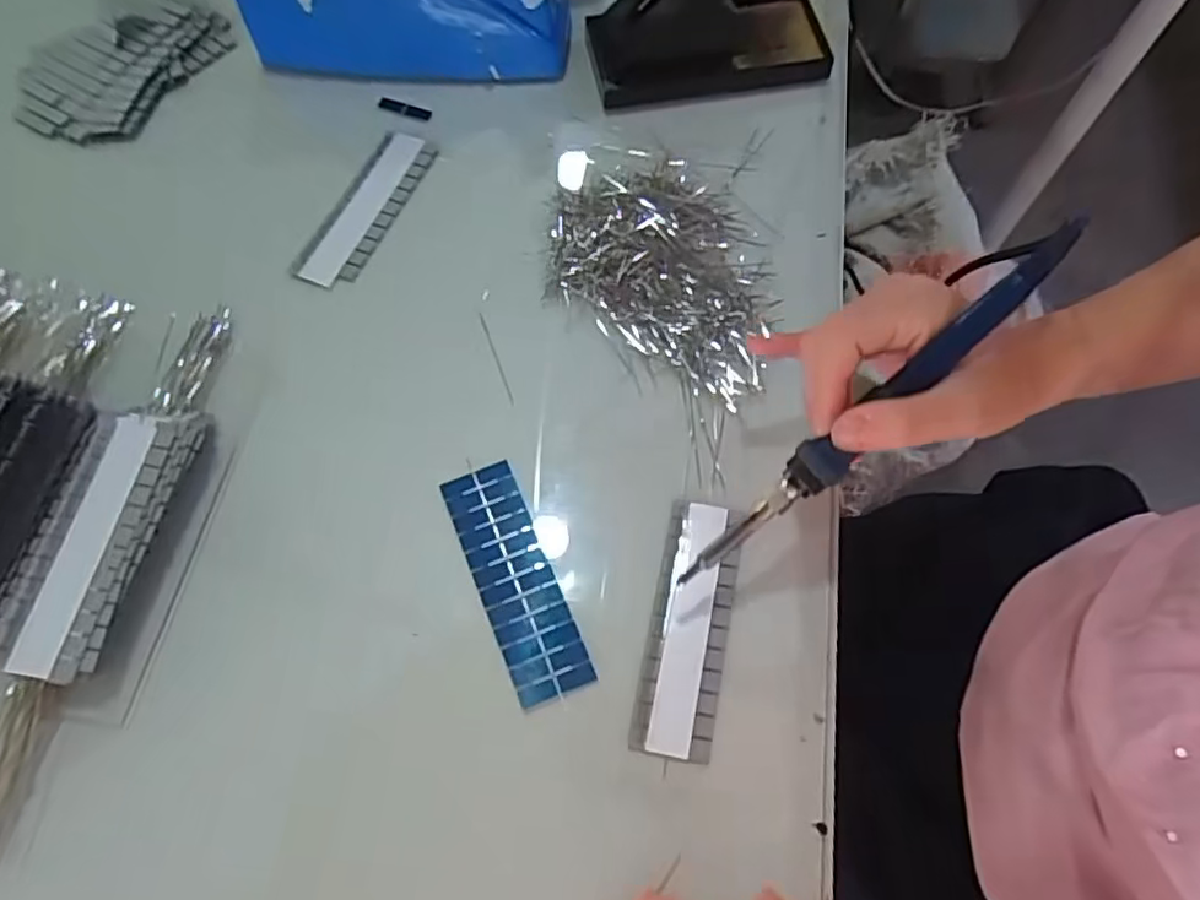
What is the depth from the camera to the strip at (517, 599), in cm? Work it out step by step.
Edges: (473, 470), (563, 696)
Real span across the line of sight ≈ 12.5 cm
Span in pixels = √((563 − 473)² + (696 − 470)²) = 243 px
Focal length ≈ 760 px
Depth = focal length × real span / span in pixels = 760 × 12.5 / 243 = 39.1 cm
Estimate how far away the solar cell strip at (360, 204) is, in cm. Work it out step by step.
Edges: (423, 138), (314, 285)
Real span across the line of sight ≈ 11.7 cm
Span in pixels = √((423 − 314)² + (285 − 138)²) = 183 px
Depth = focal length × real span / span in pixels = 760 × 11.7 / 183 = 48.6 cm
